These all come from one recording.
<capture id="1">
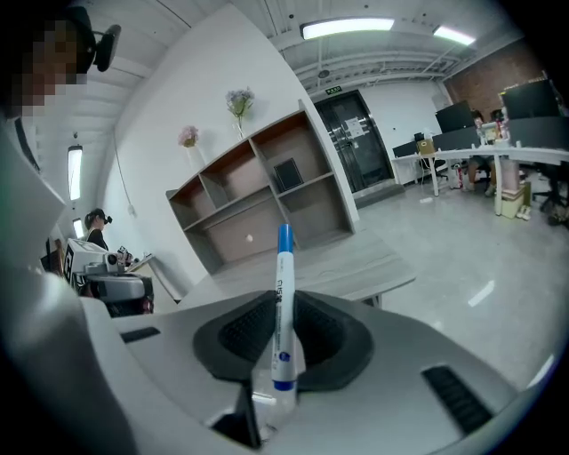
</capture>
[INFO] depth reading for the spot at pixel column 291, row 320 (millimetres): 95
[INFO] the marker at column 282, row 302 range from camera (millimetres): 100
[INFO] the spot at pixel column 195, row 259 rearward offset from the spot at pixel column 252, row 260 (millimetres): 232
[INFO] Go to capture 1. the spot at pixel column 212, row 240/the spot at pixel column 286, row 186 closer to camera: spot at pixel column 286, row 186
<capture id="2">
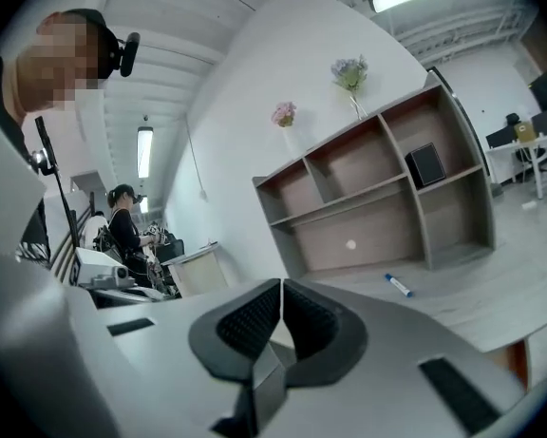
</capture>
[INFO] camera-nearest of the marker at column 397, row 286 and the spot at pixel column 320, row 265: marker at column 397, row 286
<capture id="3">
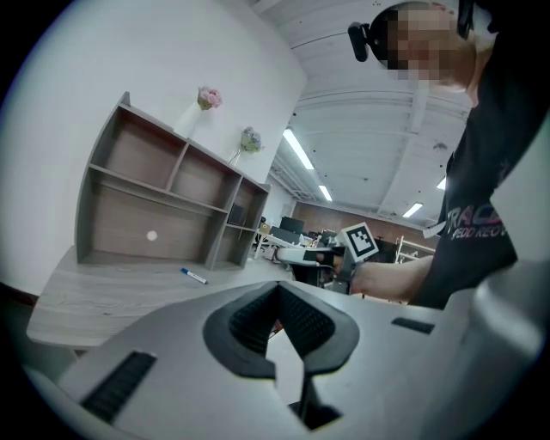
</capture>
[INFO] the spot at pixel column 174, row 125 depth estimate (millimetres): 341
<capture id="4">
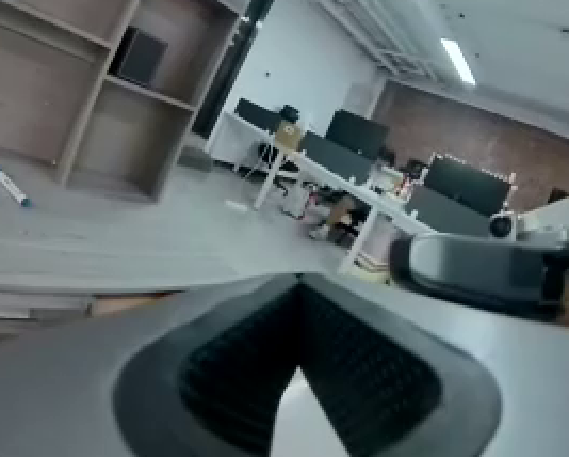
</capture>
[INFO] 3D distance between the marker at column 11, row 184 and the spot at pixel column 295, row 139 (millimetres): 2310
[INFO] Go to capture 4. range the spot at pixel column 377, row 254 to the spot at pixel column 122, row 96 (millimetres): 1871
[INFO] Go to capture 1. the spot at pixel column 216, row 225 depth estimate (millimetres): 729
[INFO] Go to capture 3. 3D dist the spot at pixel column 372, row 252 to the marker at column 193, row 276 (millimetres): 574
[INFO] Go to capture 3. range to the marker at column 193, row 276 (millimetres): 437
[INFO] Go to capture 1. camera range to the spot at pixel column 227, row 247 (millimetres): 771
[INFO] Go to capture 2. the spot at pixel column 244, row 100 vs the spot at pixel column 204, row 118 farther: spot at pixel column 204, row 118
